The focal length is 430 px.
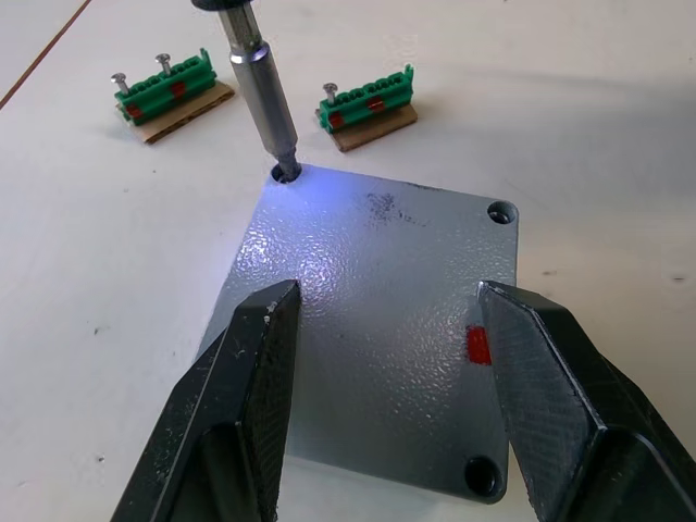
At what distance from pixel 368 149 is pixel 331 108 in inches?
1.00

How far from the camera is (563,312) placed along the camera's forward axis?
0.075 m

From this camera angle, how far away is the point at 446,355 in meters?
0.095

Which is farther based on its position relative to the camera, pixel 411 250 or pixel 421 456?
pixel 411 250

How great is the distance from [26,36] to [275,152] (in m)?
0.236

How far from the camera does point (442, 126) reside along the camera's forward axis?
0.208 metres

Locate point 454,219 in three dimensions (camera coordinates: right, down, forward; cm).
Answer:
(2.9, -1.1, 11.7)

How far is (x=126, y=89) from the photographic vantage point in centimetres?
19.1

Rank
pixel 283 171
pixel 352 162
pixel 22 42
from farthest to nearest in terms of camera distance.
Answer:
1. pixel 22 42
2. pixel 352 162
3. pixel 283 171

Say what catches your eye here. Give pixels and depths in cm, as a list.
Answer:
- lid [382, 315]: 9.8 cm

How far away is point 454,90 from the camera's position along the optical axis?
0.219 m

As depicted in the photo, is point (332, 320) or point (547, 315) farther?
point (332, 320)

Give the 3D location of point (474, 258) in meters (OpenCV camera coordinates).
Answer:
(0.032, -0.001, 0.110)

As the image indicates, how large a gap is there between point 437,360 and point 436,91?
168 millimetres

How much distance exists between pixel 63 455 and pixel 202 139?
14.0 cm

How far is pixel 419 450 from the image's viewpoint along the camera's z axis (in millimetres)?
84

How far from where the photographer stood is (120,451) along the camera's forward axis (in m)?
0.138

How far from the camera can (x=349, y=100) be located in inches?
7.65
